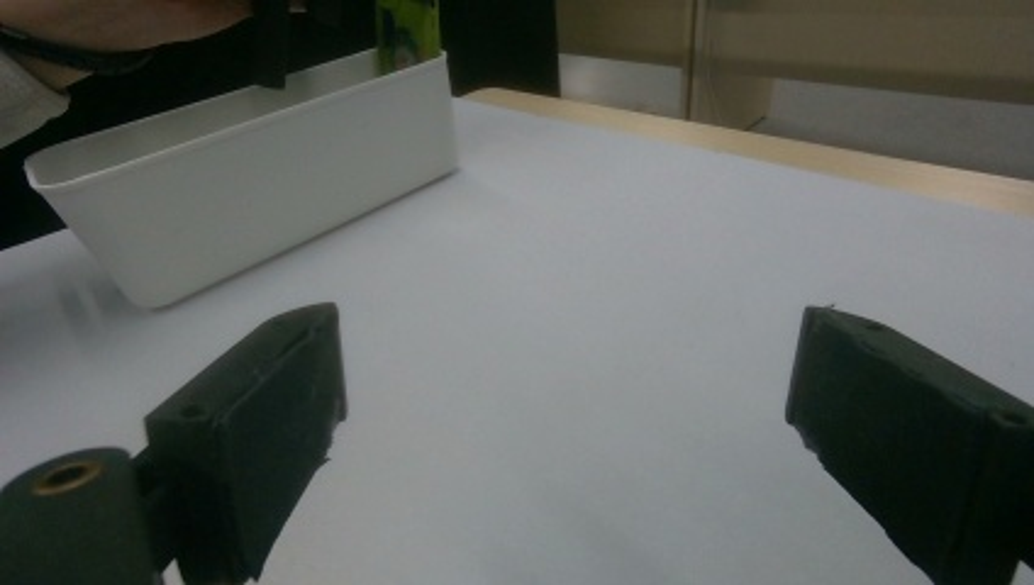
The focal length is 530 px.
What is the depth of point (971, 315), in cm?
24.8
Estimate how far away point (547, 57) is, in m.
1.504
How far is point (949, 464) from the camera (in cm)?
6.5
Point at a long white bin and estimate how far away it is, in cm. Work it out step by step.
Location: (188, 191)
Edge pixels: (77, 235), (452, 121)
Apparent size = sqrt((452 - 77)^2 + (235 - 121)^2) = 392 px
True size: about 25.8 cm
Depth = focal length * true size / apparent size = 530 * 25.8 / 392 = 34.9 cm
